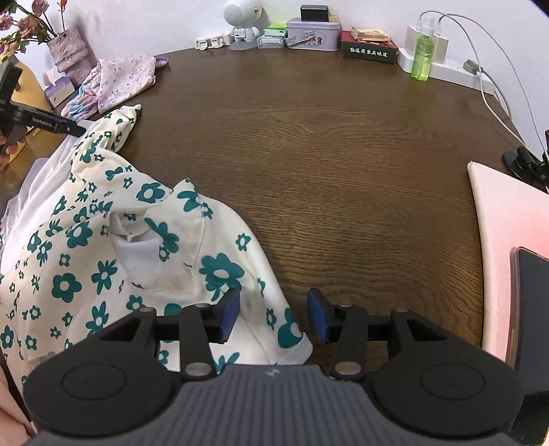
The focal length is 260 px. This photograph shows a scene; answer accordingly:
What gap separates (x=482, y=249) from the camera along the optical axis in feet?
0.538

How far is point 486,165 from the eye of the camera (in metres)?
0.218

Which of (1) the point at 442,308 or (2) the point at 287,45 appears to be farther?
(2) the point at 287,45

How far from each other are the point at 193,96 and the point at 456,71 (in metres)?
0.466

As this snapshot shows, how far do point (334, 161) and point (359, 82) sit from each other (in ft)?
0.641

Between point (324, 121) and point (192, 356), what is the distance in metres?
0.276

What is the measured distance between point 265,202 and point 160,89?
14.22 inches

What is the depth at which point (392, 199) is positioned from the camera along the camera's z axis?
205 millimetres

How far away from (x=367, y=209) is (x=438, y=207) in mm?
70

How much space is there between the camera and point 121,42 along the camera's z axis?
541mm

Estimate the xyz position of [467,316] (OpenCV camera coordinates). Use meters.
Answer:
(0.142, 0.061, 0.145)

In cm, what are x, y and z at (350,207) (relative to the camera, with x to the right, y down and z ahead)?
(6.1, -2.2, 20.4)

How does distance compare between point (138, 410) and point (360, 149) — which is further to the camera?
point (360, 149)

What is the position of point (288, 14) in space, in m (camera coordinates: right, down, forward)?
(0.029, -0.487, 0.413)

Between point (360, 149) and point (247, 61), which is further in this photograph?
point (247, 61)

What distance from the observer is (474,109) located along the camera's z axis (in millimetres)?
282

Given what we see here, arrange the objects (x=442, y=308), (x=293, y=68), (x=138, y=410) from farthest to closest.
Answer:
(x=293, y=68), (x=442, y=308), (x=138, y=410)

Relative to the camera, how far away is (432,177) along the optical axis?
0.701 ft

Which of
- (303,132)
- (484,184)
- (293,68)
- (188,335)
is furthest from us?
(293,68)

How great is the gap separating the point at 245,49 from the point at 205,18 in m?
0.181

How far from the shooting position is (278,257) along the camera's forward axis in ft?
0.614

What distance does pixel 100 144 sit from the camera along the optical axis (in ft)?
0.846

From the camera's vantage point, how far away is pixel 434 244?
17.8cm
